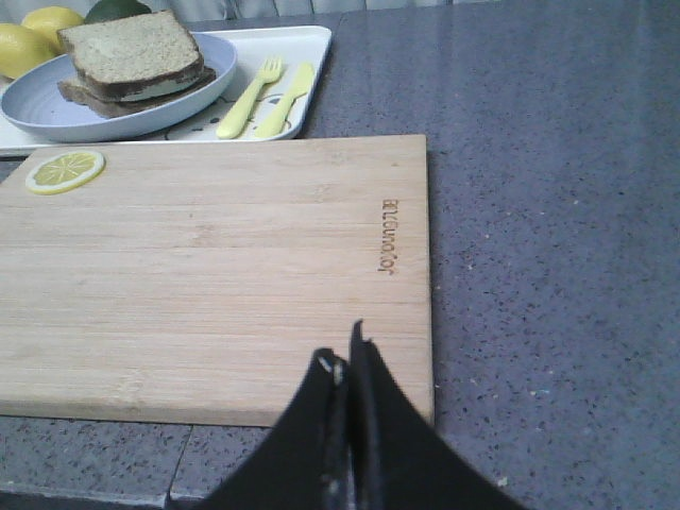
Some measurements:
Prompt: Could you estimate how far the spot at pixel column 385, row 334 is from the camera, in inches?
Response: About 10.3 inches.

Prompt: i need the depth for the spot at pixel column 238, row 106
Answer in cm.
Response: The camera is 48.8 centimetres from the spot at pixel column 238, row 106.

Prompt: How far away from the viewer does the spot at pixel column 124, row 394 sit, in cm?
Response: I'd say 25.1 centimetres.

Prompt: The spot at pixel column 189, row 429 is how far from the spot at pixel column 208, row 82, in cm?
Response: Looks like 34.4 centimetres.

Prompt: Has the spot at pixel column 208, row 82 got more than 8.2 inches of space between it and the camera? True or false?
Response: true

